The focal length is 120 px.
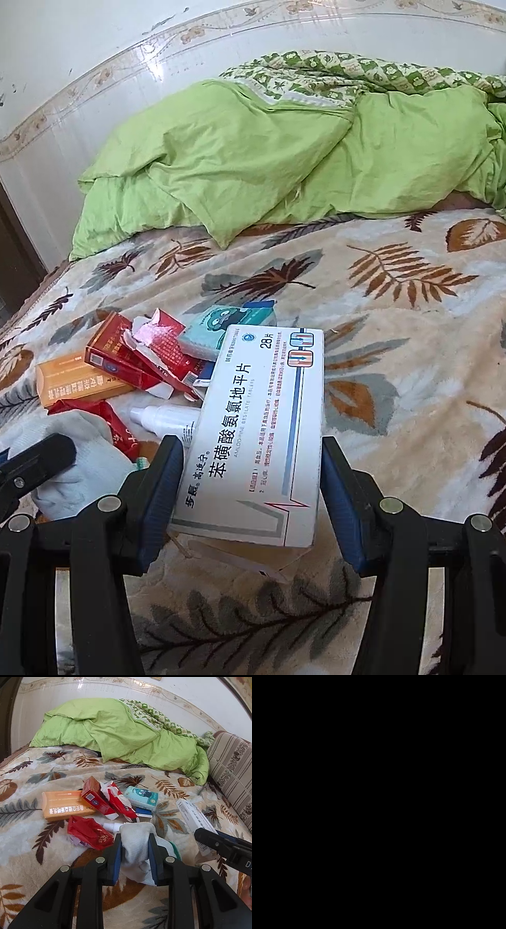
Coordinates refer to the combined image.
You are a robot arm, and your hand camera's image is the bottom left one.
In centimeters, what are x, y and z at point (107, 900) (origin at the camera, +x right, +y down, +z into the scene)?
(-2.7, 12.8, 11.7)

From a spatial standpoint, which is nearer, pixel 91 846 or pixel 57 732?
pixel 91 846

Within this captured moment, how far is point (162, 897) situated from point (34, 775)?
426 mm

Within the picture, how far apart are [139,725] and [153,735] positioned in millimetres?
92

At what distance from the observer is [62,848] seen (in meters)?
0.16

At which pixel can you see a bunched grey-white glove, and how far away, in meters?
(136, 841), 0.105 meters

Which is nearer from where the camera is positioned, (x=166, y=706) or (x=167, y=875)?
(x=167, y=875)

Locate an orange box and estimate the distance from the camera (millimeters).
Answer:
(64,808), 194 millimeters

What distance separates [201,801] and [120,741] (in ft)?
1.39

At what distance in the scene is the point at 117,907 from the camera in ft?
0.36

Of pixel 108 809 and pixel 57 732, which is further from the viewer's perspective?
pixel 57 732

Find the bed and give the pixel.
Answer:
(19,841)

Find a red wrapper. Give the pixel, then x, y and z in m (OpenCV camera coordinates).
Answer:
[87, 832], at (-0.058, 0.043, 0.168)

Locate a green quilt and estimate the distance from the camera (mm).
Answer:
(120, 733), 469 mm

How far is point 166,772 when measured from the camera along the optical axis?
59.3cm

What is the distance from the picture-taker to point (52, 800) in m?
0.18

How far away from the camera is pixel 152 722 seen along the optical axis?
0.55 meters

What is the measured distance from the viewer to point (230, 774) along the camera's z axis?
484mm

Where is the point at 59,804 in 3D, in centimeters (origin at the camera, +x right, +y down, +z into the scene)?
(-11.9, 0.3, 19.0)

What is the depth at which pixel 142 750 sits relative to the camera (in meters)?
0.56

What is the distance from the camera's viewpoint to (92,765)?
421mm

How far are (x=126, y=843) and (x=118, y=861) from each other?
0.076ft

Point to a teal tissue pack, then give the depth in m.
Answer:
[141, 798], 0.250 m
